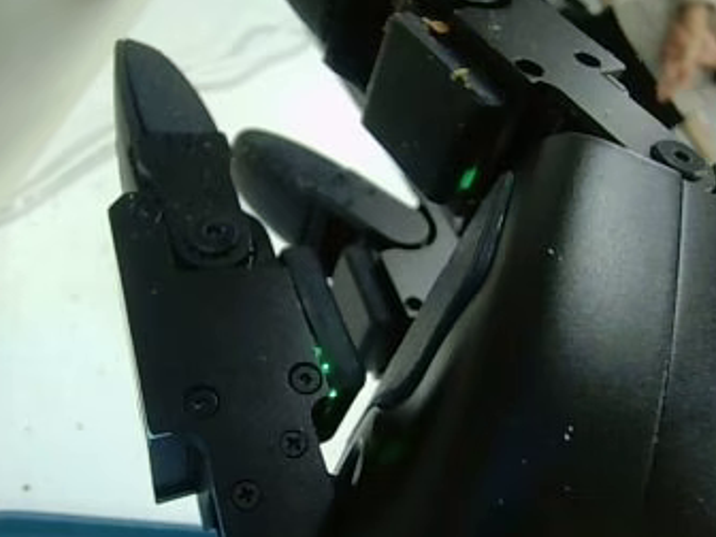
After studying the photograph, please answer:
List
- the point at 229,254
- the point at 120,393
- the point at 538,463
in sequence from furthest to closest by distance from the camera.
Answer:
the point at 120,393 → the point at 229,254 → the point at 538,463

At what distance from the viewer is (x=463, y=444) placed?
0.056m

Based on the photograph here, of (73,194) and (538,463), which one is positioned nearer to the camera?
(538,463)

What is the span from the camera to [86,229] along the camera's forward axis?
28.8 centimetres

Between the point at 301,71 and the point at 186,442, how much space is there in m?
0.472

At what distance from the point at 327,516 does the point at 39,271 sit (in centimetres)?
23.3

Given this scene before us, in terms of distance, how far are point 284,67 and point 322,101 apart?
40 mm

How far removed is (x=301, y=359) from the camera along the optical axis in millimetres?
79

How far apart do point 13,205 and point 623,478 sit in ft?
0.896

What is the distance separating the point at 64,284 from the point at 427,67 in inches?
8.75

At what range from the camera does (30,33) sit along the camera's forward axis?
0.409 feet

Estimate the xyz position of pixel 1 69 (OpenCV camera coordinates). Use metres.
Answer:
(-0.073, -0.041, 0.130)

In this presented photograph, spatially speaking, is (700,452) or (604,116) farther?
(604,116)

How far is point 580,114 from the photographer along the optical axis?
0.088 metres

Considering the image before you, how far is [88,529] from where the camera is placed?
0.216 m

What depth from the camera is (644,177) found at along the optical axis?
76 mm

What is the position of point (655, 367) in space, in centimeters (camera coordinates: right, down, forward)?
(2.8, 0.9, 6.1)

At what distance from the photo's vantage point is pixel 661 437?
5.7 cm

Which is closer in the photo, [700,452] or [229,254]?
[700,452]

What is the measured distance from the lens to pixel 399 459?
2.39 inches

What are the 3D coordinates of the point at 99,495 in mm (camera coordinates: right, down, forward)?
(-97, 85, 235)

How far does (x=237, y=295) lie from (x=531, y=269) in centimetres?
3.8

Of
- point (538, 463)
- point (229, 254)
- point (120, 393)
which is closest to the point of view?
point (538, 463)
